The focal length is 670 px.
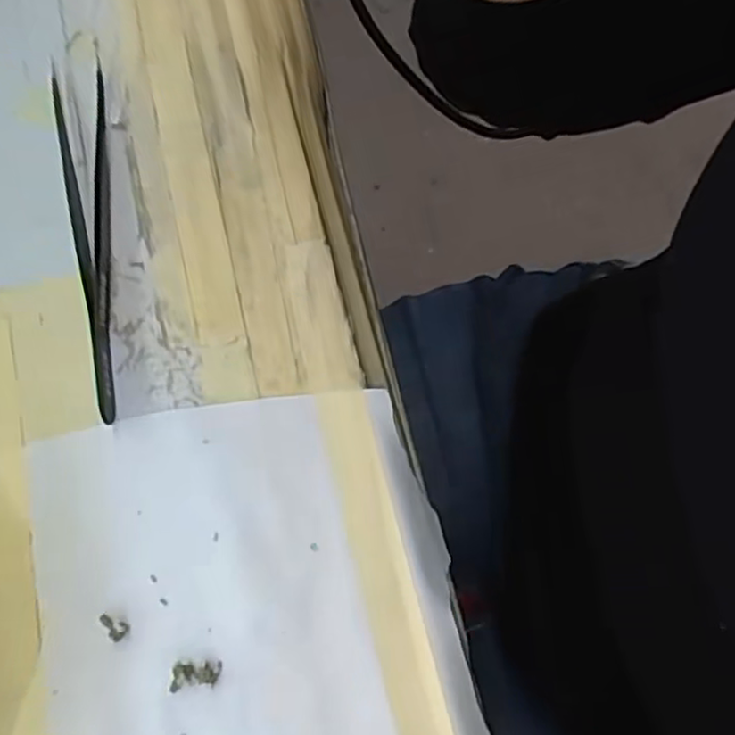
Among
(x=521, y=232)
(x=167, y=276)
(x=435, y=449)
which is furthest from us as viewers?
(x=521, y=232)

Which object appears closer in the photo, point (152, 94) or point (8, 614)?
point (8, 614)

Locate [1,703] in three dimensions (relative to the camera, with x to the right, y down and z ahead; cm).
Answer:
(-9.7, 8.9, 17.6)

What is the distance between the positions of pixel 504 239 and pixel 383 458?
0.954 m

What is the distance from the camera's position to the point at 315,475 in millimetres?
193

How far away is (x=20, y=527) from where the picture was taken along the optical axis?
18.8 cm

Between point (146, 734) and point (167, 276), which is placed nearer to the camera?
point (146, 734)

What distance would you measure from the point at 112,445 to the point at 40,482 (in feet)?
0.072

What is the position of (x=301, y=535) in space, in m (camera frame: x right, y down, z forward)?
(-0.019, 0.048, 0.189)

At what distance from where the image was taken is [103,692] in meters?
0.176

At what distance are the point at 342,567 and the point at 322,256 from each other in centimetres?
9.7

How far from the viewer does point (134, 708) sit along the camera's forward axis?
175 mm

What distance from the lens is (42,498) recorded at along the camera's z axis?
0.623 ft

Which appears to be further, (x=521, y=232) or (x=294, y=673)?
(x=521, y=232)

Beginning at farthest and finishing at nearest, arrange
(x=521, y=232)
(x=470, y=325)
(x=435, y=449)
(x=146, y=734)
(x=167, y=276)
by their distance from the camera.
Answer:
1. (x=521, y=232)
2. (x=470, y=325)
3. (x=435, y=449)
4. (x=167, y=276)
5. (x=146, y=734)

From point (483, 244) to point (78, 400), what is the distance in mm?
969

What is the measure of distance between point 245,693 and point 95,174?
0.555 ft

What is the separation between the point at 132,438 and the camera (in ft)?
0.644

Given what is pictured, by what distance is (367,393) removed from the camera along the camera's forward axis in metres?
0.203

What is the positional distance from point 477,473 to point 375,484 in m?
0.186

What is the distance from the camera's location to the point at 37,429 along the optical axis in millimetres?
196

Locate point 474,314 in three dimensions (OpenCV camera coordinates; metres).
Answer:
(0.067, -0.033, 0.418)

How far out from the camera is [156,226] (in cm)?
21.7
